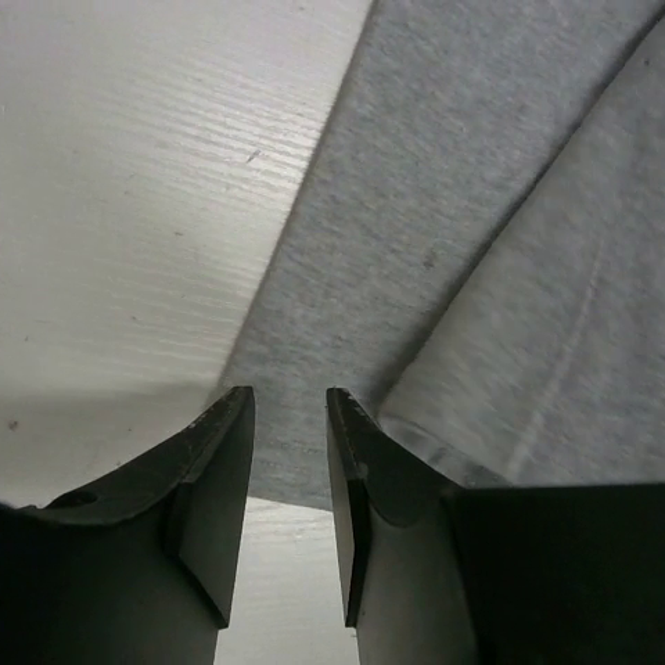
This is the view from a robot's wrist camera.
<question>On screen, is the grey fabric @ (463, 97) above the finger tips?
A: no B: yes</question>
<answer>B</answer>
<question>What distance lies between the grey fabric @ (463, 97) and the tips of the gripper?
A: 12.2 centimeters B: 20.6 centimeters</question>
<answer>A</answer>
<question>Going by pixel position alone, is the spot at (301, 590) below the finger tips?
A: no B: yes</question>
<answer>B</answer>
